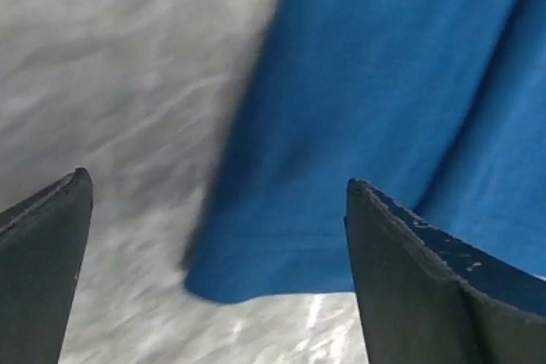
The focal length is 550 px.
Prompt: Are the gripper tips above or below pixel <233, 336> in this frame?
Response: above

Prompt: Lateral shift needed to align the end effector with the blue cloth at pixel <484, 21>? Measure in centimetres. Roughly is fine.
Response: 9 centimetres to the right

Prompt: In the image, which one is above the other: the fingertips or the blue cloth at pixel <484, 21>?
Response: the blue cloth at pixel <484, 21>

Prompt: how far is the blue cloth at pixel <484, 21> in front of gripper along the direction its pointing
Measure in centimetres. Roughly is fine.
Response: about 7 centimetres

